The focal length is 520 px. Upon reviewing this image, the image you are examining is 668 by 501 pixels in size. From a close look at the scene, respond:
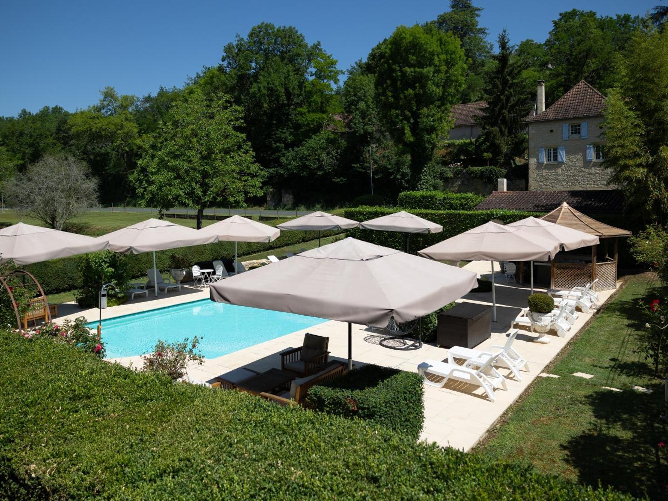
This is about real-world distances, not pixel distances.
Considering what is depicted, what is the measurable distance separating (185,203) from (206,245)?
3932 millimetres

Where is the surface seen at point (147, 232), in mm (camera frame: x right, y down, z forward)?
(-6043, -575, 16732)

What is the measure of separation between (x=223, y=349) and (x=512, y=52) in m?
47.3

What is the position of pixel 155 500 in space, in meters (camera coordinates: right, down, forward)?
(-1.42, 1.99, 4.10)

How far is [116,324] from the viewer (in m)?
15.3

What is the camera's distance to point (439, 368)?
9313 millimetres

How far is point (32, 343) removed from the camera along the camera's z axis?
7.86 meters

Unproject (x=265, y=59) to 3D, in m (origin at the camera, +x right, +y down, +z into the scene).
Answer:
(-7.87, -21.83, 59.00)

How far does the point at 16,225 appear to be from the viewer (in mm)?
14833

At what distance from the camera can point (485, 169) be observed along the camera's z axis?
4400cm

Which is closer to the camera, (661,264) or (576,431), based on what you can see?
(576,431)

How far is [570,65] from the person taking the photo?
175ft

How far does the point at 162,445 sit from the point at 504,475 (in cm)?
307

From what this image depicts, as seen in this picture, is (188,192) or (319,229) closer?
(319,229)

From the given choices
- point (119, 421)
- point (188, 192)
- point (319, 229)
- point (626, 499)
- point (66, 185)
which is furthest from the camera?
point (66, 185)

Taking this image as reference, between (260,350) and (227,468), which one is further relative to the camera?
(260,350)

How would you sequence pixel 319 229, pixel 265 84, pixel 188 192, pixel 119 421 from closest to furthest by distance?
pixel 119 421, pixel 319 229, pixel 188 192, pixel 265 84

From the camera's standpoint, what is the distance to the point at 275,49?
2361 inches

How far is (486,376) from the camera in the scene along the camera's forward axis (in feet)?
30.8

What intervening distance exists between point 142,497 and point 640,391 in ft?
27.3

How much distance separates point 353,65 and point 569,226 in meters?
56.9

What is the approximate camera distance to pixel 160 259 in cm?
2198

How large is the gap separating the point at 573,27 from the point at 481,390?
59.6m
